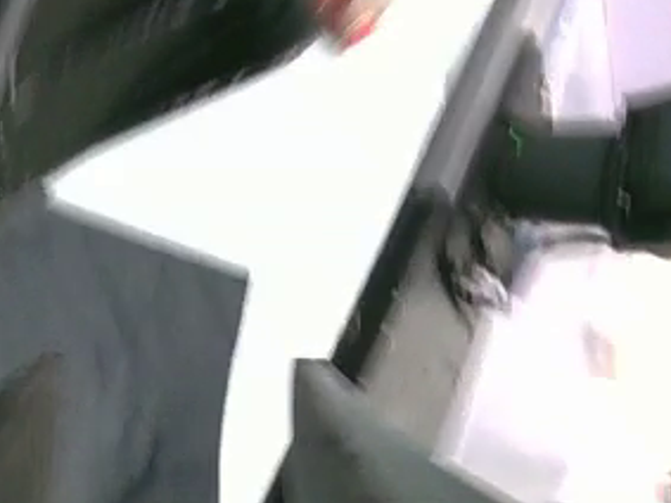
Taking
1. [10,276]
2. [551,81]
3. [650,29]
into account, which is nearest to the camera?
[10,276]

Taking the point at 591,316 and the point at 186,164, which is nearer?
the point at 186,164

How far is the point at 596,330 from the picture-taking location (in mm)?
903

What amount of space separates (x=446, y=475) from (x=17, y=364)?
0.530 feet

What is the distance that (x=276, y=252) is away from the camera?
13.92 inches

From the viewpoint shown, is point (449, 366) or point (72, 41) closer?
point (72, 41)

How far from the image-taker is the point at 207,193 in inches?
12.12

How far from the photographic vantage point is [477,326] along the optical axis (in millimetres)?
568

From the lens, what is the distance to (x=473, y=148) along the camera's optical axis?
1.745 ft

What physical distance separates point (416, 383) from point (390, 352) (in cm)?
4.1

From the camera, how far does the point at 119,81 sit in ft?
0.630

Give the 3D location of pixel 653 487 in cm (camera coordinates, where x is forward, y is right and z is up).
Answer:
(114.4, 36.4, -27.5)

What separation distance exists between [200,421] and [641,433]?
856 millimetres

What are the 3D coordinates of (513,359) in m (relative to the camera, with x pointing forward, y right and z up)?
(0.653, 0.117, -0.073)

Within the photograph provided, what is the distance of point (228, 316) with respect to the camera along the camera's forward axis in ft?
1.062

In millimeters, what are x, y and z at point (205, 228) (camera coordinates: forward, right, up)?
(308, -44, 8)

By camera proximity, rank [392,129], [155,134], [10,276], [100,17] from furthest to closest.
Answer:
[392,129]
[155,134]
[10,276]
[100,17]

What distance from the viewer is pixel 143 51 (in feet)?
0.624

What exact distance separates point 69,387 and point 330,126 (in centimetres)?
17.7

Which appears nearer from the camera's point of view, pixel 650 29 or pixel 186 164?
pixel 186 164

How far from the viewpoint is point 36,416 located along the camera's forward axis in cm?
11.8

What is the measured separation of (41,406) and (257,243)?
0.219 metres

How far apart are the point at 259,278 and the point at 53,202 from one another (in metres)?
0.116
